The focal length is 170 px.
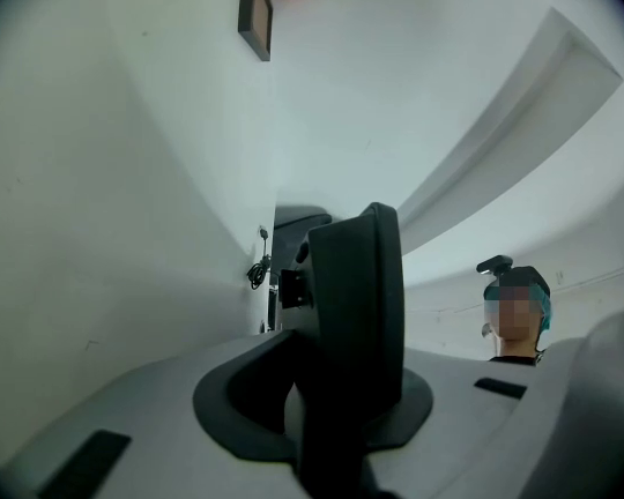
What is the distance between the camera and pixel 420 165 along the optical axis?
1.822 feet

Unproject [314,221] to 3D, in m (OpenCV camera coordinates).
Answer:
(0.015, -0.145, 0.878)

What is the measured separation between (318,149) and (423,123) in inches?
13.39

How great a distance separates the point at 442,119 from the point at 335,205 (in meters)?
0.559

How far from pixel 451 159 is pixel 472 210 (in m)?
0.292

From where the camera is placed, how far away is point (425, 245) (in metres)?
0.959

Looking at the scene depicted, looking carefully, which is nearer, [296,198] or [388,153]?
[388,153]

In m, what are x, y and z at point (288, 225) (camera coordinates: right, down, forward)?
(-0.119, -0.119, 0.862)

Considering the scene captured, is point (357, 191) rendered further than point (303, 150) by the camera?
Yes

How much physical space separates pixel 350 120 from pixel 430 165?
1.189 feet

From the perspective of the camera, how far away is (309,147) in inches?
20.67

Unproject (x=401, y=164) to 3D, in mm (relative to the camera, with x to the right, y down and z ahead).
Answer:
(330, -313, 563)

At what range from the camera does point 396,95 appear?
1.089 feet

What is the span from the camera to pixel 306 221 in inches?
34.13

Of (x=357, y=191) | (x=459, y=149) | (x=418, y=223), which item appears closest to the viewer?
(x=459, y=149)

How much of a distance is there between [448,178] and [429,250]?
0.468 m

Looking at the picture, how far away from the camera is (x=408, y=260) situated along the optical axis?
1.132 meters

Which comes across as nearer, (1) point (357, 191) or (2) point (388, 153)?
(2) point (388, 153)

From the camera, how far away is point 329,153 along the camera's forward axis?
54.7 cm

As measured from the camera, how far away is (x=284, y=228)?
2.842ft

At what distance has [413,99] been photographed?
334mm

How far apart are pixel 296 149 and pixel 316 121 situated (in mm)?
124

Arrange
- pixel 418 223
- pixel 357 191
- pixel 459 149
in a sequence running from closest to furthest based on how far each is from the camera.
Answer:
pixel 459 149
pixel 357 191
pixel 418 223
